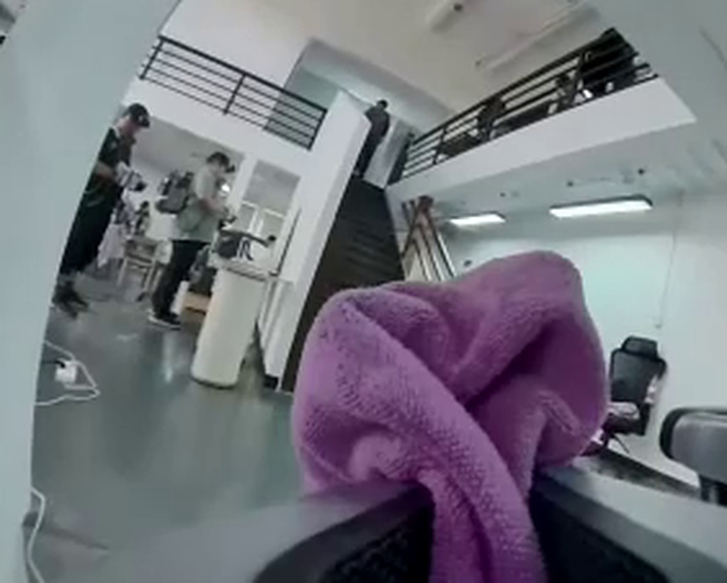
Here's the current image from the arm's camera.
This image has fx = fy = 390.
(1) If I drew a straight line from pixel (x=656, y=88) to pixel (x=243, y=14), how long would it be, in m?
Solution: 6.42 metres
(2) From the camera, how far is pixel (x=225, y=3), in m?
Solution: 5.67 metres
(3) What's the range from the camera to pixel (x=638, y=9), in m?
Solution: 1.16 metres
